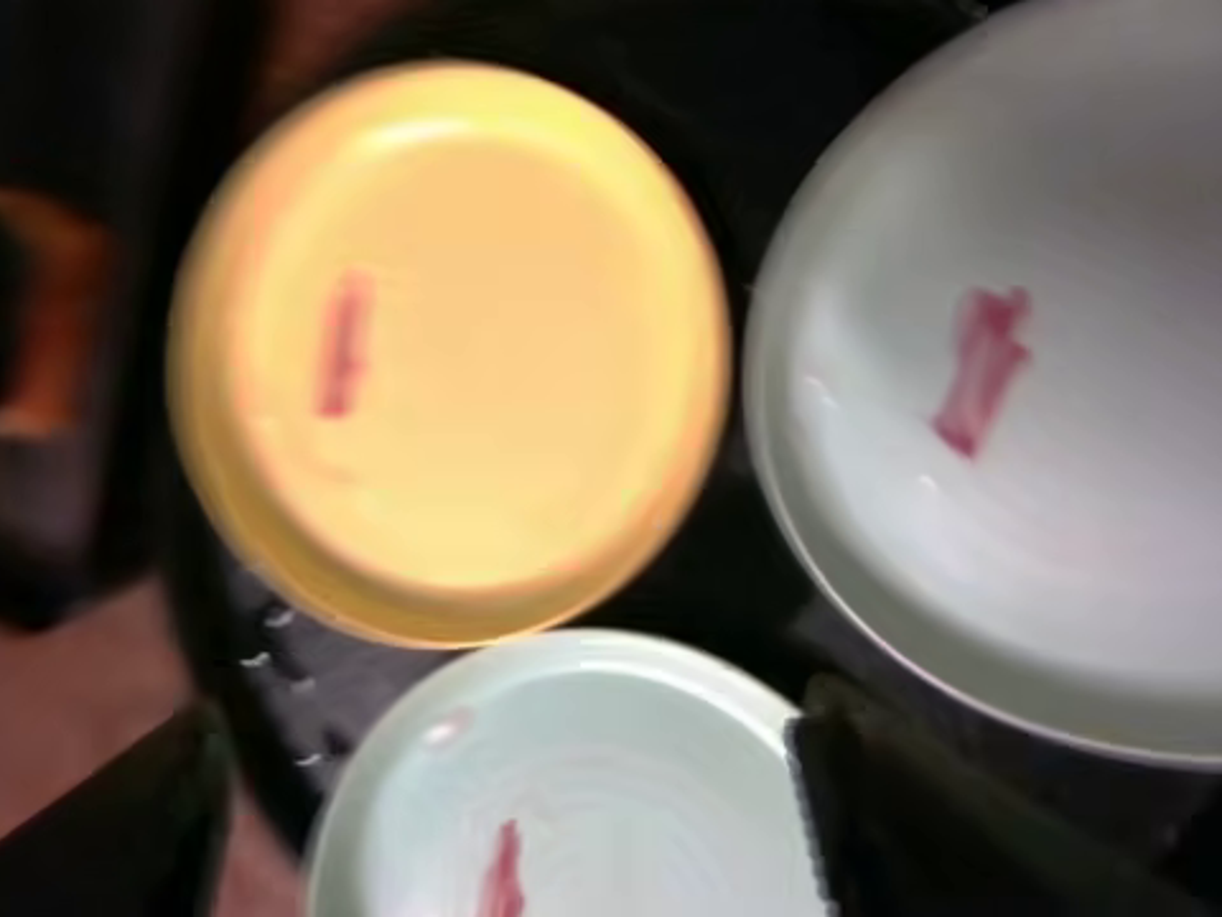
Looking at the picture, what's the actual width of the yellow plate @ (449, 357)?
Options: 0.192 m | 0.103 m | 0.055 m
0.192 m
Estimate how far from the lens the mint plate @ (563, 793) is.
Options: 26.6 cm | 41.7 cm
26.6 cm
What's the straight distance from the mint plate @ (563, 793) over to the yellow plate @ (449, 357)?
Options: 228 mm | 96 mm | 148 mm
148 mm
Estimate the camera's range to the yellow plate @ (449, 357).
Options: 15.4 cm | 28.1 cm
28.1 cm
